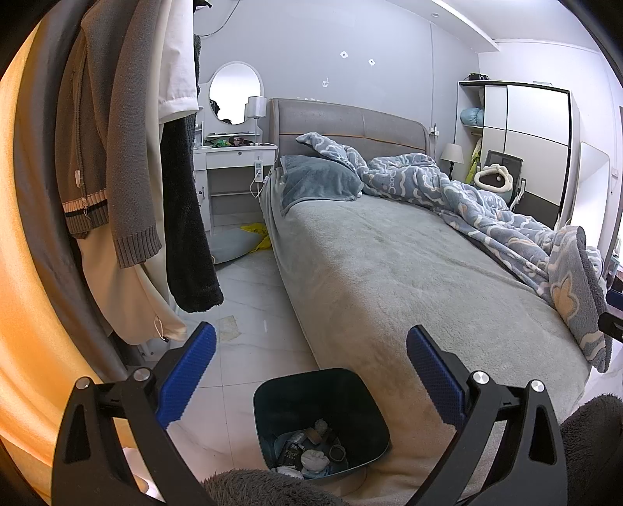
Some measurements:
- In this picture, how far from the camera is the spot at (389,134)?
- Around 1869mm.
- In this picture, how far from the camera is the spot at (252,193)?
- Around 1684mm.
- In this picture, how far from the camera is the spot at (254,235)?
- Around 1578mm.
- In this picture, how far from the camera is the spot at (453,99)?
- Around 2013mm.
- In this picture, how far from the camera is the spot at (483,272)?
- Around 521mm.
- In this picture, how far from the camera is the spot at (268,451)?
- Around 376mm.
